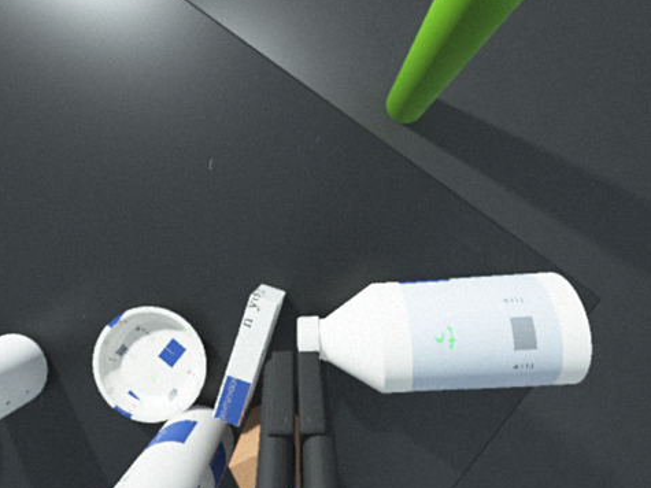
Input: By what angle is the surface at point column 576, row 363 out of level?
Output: ~22 deg
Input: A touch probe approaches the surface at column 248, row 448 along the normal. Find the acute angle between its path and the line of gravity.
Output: ~89 deg
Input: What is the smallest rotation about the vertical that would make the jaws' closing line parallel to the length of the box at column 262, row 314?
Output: ~71 deg
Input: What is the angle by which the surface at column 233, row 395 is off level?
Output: ~0 deg
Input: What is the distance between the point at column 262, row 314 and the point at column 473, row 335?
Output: ~13 cm
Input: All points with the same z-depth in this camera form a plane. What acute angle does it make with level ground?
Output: ~3 deg
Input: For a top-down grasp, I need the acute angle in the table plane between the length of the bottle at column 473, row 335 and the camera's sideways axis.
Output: ~4 deg
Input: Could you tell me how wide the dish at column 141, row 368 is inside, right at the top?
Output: ~8 cm
